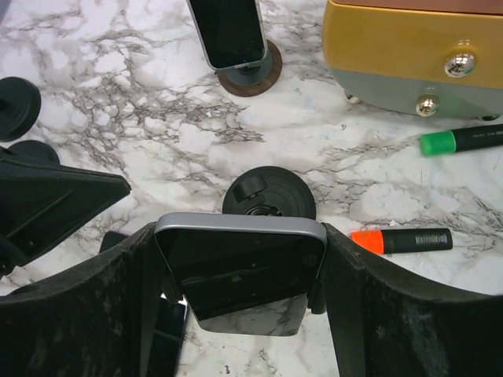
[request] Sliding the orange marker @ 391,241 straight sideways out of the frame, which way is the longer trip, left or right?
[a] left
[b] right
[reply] a
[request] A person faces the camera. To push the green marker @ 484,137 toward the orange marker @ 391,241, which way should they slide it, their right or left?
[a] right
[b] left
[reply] a
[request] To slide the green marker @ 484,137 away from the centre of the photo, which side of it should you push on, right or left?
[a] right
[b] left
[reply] b
